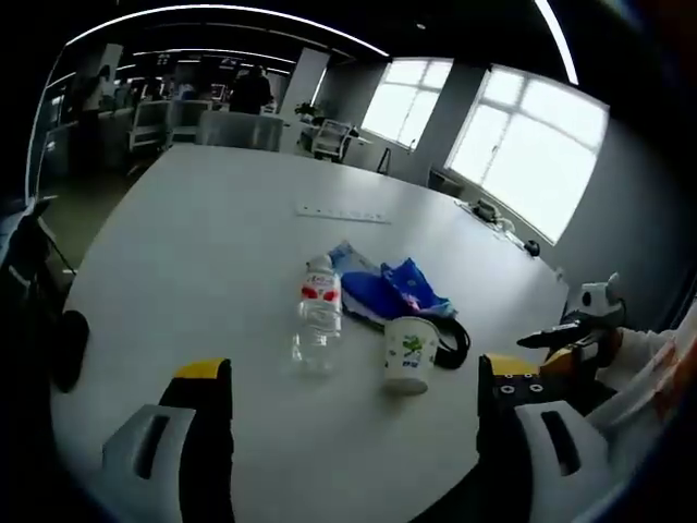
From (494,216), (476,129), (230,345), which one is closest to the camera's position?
(230,345)

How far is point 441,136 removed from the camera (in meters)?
2.71

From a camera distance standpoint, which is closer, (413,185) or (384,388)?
(384,388)

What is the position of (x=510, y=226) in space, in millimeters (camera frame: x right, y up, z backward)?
(1292, 275, -1593)

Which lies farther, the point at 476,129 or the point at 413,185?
the point at 476,129

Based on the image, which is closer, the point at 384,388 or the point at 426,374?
the point at 426,374

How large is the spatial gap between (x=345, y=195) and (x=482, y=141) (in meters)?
2.56

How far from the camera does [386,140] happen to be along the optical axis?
142.25 inches

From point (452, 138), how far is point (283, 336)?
3.19 m

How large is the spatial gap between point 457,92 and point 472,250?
295.6cm

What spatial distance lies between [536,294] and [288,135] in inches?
126.25

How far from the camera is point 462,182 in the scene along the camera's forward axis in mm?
2542

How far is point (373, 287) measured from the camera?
37.5 centimetres

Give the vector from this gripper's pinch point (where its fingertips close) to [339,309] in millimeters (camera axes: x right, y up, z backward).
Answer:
(-16, -7, -132)

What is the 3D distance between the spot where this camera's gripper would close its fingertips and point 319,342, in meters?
0.16

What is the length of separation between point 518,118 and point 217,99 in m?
3.78

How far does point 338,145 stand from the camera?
3193 millimetres

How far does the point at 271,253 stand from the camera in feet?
1.23

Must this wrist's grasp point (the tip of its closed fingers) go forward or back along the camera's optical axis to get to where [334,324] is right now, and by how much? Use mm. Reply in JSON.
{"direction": "forward", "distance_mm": 113}

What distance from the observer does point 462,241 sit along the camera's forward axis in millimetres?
823

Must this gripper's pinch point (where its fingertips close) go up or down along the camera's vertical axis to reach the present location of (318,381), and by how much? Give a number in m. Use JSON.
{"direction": "down", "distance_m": 0.084}

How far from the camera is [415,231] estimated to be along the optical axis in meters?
0.70

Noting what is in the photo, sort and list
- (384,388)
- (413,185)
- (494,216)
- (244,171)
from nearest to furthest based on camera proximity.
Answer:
(384,388), (244,171), (413,185), (494,216)

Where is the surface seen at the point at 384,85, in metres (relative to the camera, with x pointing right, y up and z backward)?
(0.588, 3.424, -3.578)

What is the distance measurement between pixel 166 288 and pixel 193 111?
2.41m

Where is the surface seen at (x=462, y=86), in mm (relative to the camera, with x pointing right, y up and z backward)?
(1491, 2399, -2274)

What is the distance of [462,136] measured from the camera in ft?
8.17
